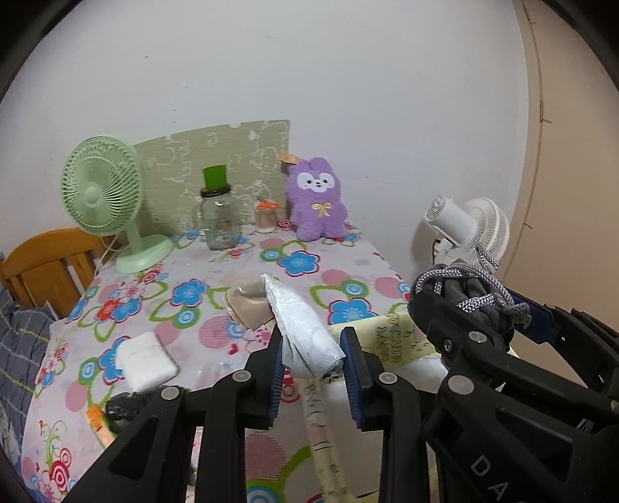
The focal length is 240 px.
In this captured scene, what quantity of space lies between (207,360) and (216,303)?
0.11 m

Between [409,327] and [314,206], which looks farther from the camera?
[314,206]

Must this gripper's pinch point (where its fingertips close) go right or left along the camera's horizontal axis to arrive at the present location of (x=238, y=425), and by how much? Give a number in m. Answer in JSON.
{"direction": "left", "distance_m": 0.021}

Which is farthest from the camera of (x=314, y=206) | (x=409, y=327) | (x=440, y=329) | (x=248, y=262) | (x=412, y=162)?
(x=412, y=162)

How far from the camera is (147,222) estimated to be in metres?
0.57

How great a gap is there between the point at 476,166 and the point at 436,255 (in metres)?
0.44

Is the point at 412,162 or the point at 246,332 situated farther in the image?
the point at 412,162

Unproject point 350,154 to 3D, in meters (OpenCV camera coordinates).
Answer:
(0.108, -0.330, 0.613)

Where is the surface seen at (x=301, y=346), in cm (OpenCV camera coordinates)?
(-0.5, 3.3, 9.9)

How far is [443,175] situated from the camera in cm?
70.5

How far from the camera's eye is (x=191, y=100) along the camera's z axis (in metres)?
0.43

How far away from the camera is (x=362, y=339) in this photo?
21.0 centimetres

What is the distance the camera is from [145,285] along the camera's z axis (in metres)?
0.41

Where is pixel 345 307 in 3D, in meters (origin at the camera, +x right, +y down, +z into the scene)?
(0.053, 0.058, 0.370)

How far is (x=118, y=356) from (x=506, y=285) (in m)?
1.44

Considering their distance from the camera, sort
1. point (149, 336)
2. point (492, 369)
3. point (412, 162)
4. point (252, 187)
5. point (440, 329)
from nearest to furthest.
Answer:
point (492, 369) < point (440, 329) < point (149, 336) < point (252, 187) < point (412, 162)

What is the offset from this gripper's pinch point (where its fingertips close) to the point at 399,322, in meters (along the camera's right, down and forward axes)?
(0.084, 0.015, 0.084)

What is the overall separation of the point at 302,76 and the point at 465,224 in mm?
620

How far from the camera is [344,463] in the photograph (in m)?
0.17

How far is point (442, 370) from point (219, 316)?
1.078 ft

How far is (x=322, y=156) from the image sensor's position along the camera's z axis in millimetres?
603

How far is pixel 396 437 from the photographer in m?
0.05

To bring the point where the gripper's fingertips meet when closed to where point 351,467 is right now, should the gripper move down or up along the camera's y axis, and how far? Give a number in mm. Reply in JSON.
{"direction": "down", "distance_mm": 150}

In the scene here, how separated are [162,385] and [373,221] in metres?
0.71

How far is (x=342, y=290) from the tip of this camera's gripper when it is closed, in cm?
28.0

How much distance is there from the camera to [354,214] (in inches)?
28.28
